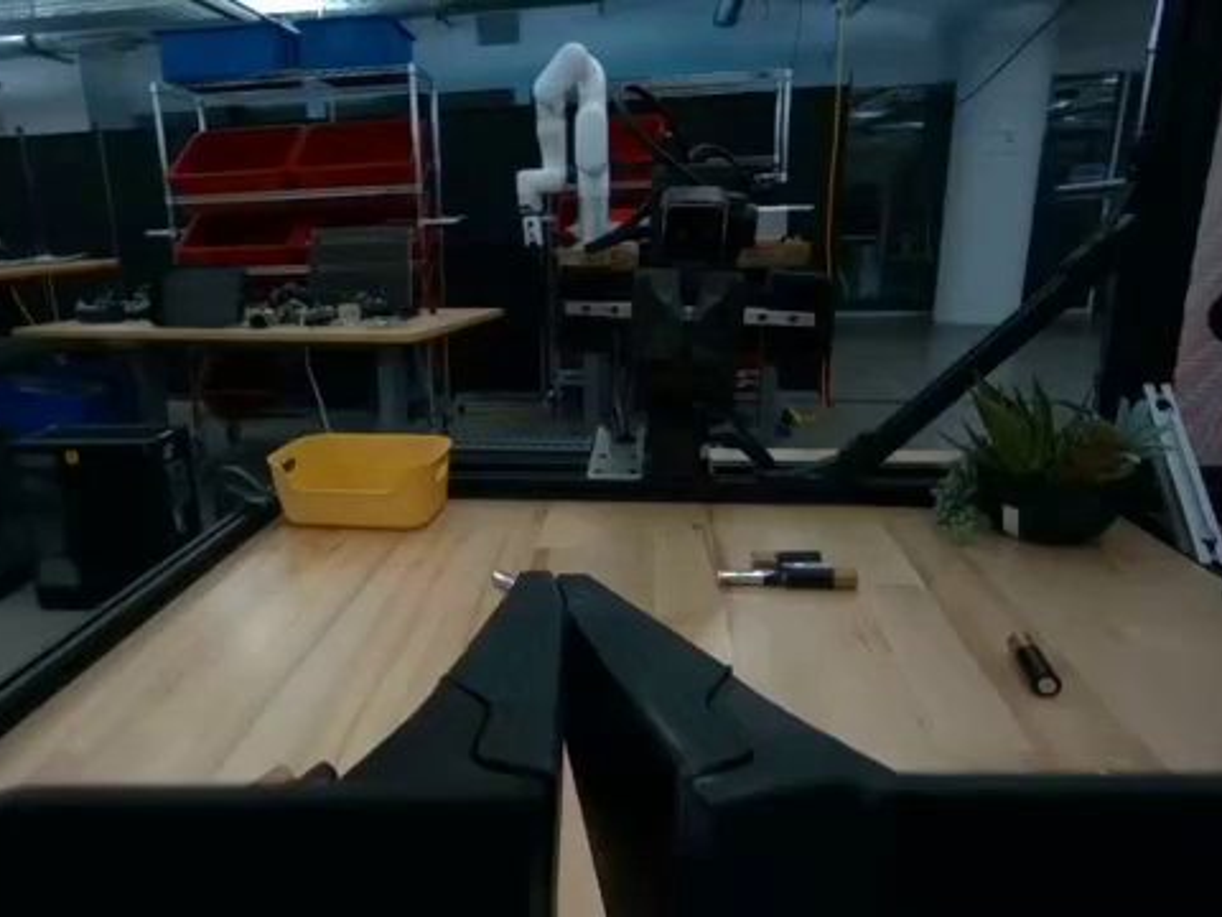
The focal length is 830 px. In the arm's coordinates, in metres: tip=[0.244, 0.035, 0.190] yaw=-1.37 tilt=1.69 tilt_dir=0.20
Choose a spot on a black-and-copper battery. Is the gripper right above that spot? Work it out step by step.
Black-and-copper battery: pixel (1034, 666)
Spot straight below the gripper: below the image
Error right in the image: about 0.279 m
Error up in the image: about 0.306 m
Image right, in the arm's axes = (cos(yaw), sin(yaw)) = (cos(-1.37), sin(-1.37)) = (0.199, -0.980)
Image up, in the arm's axes = (-sin(yaw), cos(yaw)) = (0.980, 0.199)
Move = error right * image right + error up * image up = 0.279 * (0.199, -0.980) + 0.306 * (0.980, 0.199) = (0.355, -0.213) m
New position = tip + move = (0.244, 0.035) + (0.355, -0.213) = (0.599, -0.178) m
Distance to move = sqrt(0.355^2 + (-0.213)^2) = 0.414 m
Lined up (within 0.02 m)? 0.414 >= 0.02, so no
